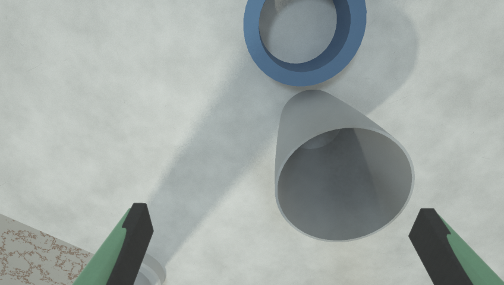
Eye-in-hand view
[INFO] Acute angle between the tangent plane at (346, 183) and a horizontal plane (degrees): 85°
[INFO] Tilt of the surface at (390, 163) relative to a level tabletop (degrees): 86°
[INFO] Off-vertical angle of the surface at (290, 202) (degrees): 4°
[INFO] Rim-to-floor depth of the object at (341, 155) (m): 0.13 m
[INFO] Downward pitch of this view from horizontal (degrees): 66°
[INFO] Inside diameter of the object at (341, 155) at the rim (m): 0.09 m
